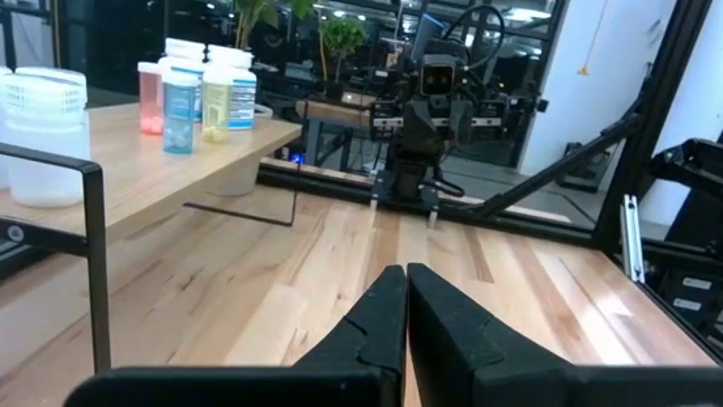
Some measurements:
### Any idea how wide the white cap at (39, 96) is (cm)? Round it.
2 cm

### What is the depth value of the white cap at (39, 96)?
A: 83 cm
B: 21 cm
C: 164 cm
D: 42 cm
B

